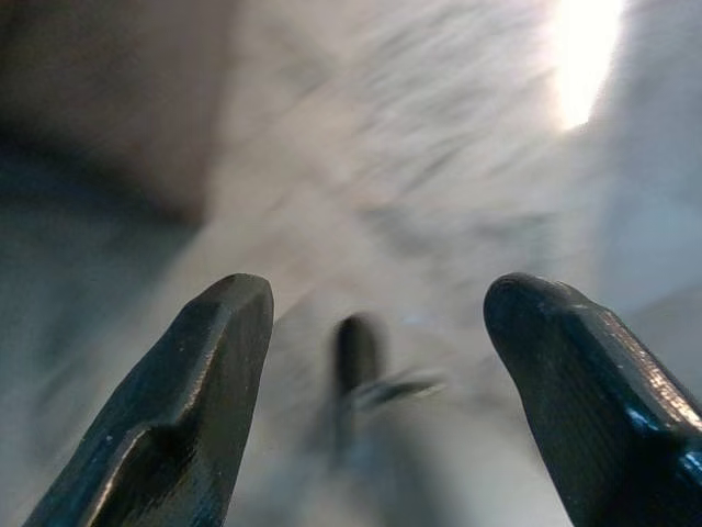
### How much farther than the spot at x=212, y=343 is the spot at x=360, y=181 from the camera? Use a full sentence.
The range offset of the spot at x=360, y=181 beyond the spot at x=212, y=343 is 60.5 cm.

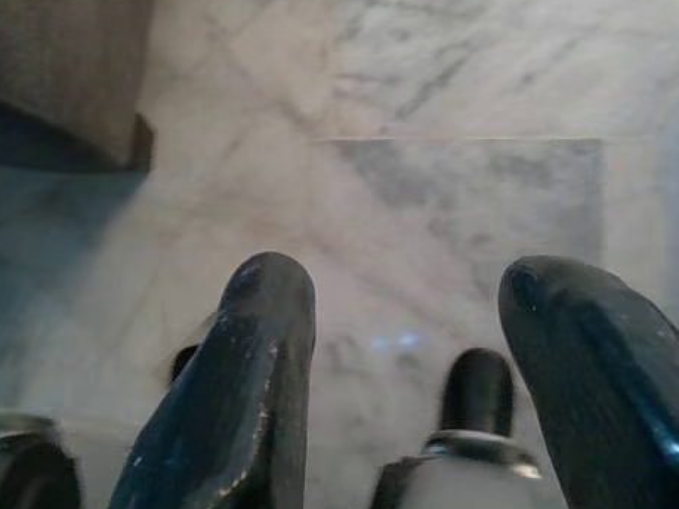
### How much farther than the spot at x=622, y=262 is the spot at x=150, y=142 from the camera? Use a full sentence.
The range offset of the spot at x=150, y=142 beyond the spot at x=622, y=262 is 10.0 cm.

